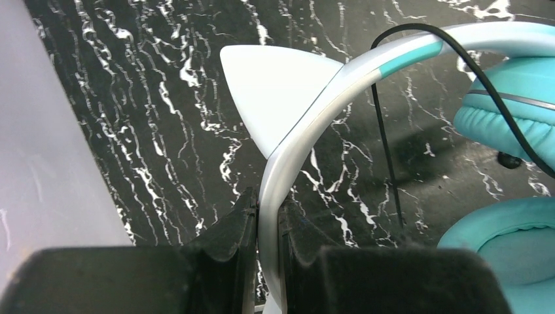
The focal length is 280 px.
the spot at (194, 42) range from camera (millimeters): 398
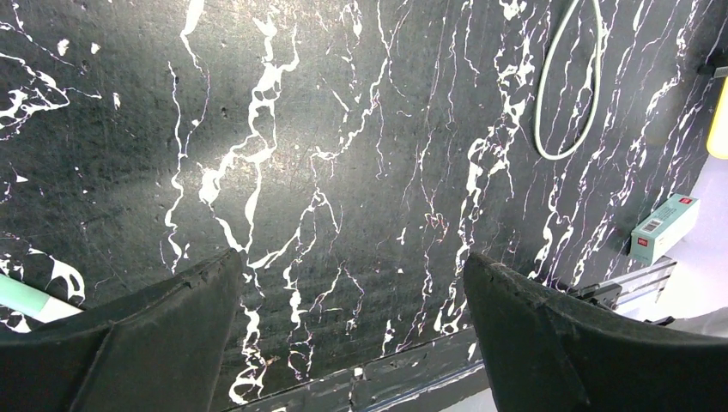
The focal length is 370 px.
the spot at (489, 38) range from camera (millimeters): 281
